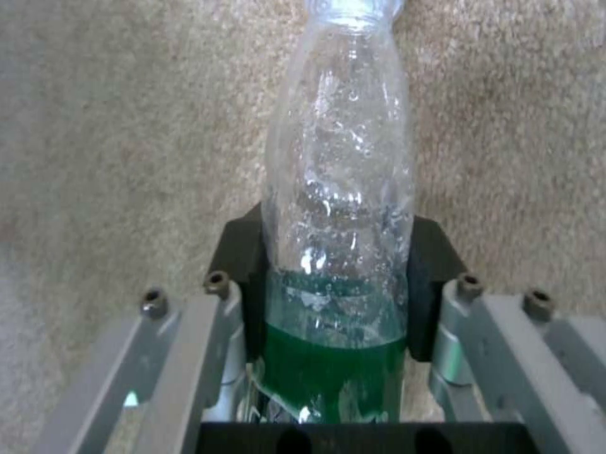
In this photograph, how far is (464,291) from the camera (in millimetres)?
84

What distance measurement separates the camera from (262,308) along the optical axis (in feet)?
0.318

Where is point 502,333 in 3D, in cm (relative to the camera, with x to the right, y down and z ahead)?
(4.4, 1.8, 6.7)

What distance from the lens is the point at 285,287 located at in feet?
0.317

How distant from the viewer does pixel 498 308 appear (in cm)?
7.3

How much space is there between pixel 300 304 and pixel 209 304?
29 millimetres

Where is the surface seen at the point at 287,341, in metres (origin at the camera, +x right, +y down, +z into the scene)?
(-0.005, 0.027, 0.094)

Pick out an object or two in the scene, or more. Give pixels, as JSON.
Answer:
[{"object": "clear plastic bottle", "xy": [338, 189]}]

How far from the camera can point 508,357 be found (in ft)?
0.212

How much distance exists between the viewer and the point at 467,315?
8.0 cm

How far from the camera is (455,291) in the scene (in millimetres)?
86

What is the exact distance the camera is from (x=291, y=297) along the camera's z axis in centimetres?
9.6
